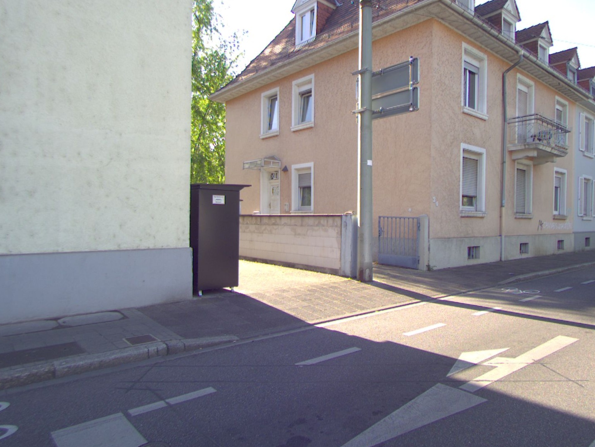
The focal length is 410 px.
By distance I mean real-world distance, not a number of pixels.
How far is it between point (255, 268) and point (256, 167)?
8576mm

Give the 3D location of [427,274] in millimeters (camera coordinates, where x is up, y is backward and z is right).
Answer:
(-1298, -11023, 3446)

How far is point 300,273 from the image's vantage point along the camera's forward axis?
10.1 metres

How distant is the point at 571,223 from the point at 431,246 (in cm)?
1221

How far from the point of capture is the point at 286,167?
17108 millimetres

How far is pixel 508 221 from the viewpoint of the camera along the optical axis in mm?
15525

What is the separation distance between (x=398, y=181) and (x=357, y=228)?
148 inches

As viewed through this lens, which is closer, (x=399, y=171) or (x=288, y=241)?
(x=288, y=241)

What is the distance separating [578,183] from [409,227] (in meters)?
13.4

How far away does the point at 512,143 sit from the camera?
15446 millimetres

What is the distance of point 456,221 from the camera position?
13095 mm

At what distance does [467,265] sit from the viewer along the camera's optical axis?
42.4 feet

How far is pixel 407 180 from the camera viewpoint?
12780 millimetres

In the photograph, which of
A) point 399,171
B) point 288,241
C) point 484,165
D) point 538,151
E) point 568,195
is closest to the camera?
point 288,241

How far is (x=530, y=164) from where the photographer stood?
17.1m

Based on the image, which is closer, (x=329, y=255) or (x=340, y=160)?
(x=329, y=255)

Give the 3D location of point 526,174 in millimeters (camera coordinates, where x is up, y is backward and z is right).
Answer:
(1913, -17039, 9379)

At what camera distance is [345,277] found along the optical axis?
9.69 meters

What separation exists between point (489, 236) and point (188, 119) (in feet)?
37.3

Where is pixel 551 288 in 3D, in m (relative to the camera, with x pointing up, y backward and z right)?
(-1.44, -9.63, 5.85)

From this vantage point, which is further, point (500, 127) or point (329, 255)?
point (500, 127)

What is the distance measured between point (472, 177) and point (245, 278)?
29.2 feet

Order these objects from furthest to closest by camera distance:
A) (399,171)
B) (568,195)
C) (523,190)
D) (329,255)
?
(568,195) > (523,190) > (399,171) > (329,255)
